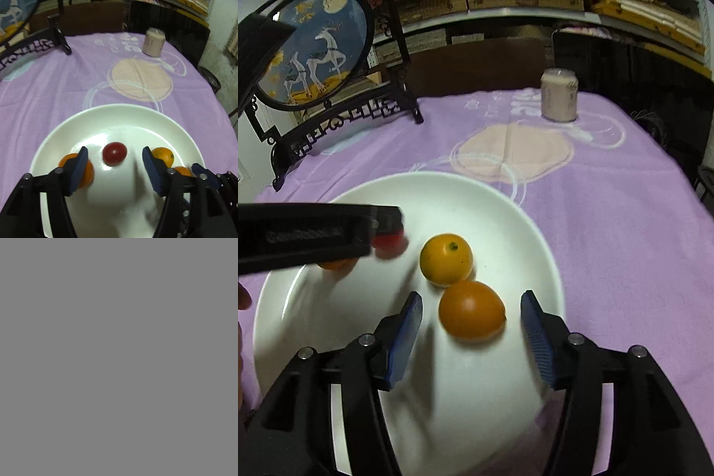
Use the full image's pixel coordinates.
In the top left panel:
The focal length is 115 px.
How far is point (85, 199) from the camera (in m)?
0.12
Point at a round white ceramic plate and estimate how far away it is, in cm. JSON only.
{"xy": [180, 127], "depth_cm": 15.9}
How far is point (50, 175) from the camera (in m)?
0.07
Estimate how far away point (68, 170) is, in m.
0.08
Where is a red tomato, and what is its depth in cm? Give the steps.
Location: (114, 153)
Endpoints: (102, 154), (127, 154)
Apparent span = 127 - 102 = 25 px
True span ~ 3.1 cm
Distance from the camera = focal length * true span / apparent span = 115 * 3.1 / 25 = 14.3 cm
